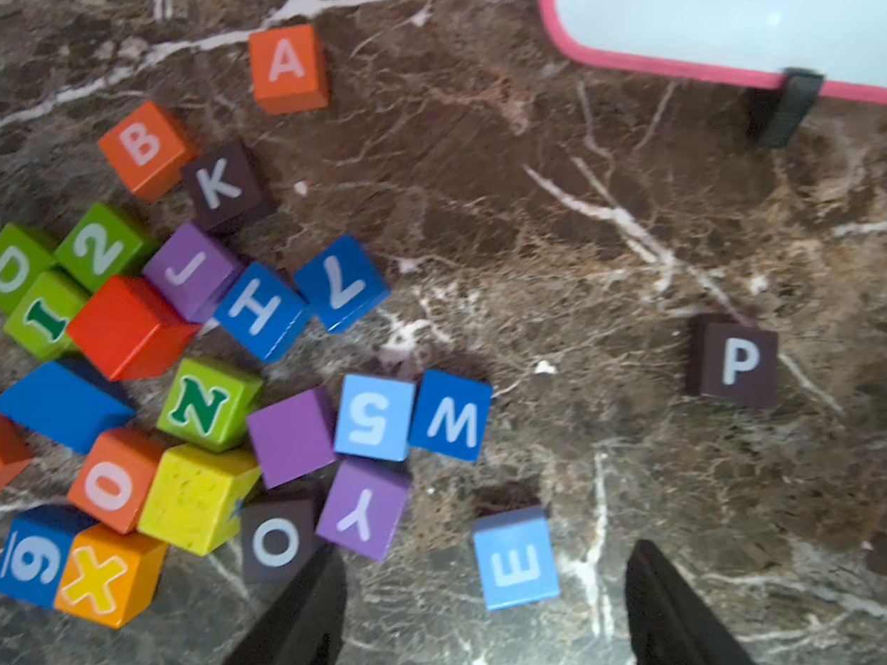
Which side edge, left or right, would the orange cube at (148,148) leave the frame through if it took the shortest horizontal path out? Left.
Pushing the orange cube at (148,148) from its right side in the image, would it travel toward the edge or the middle of the photo? The edge.
